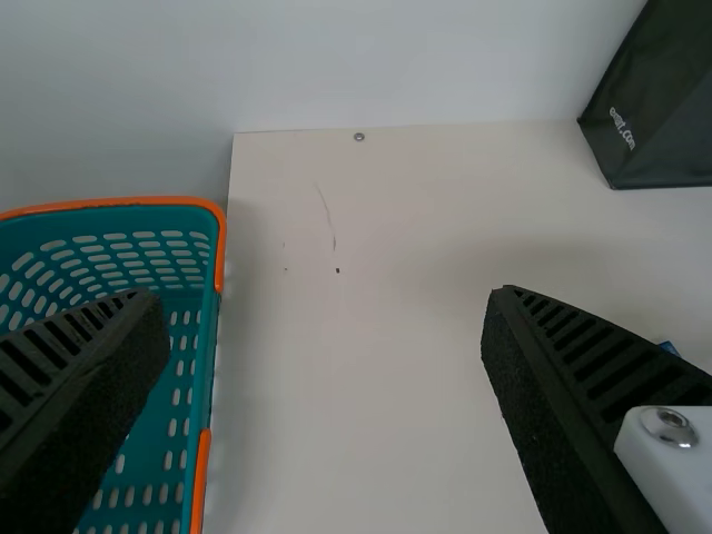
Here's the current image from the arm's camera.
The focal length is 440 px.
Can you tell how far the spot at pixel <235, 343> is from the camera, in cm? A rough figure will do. Approximately 44 cm
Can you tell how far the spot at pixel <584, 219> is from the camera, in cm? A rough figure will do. Approximately 53 cm
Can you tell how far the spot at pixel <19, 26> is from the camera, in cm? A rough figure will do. Approximately 46 cm
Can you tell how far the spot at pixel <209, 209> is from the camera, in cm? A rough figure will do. Approximately 46 cm
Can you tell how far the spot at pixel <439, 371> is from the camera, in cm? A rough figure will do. Approximately 43 cm
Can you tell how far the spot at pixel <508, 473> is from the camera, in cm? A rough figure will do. Approximately 39 cm
